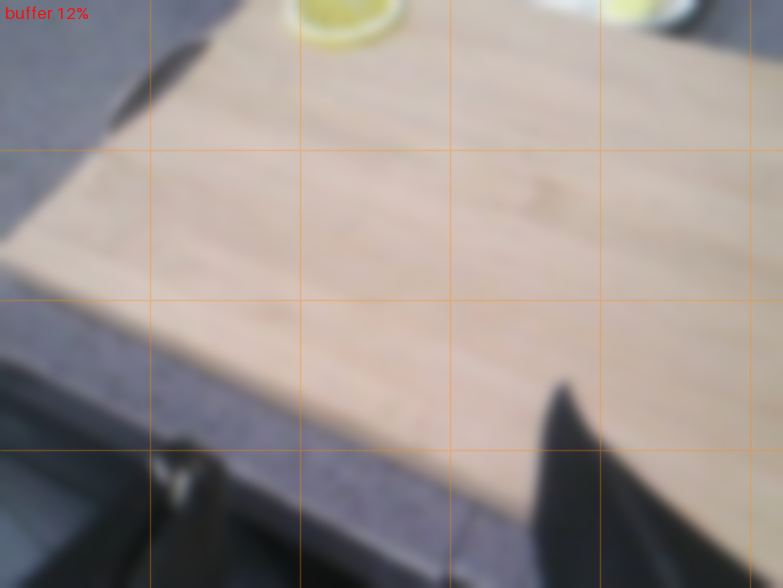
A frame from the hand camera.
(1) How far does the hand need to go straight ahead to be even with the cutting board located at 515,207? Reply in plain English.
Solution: In the pointing direction, the distance still to close between the jaws and the cutting board located at 515,207 is 25.9 centimeters.
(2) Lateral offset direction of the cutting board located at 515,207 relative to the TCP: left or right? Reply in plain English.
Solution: For alignment with the cutting board located at 515,207, the direction of travel is right.
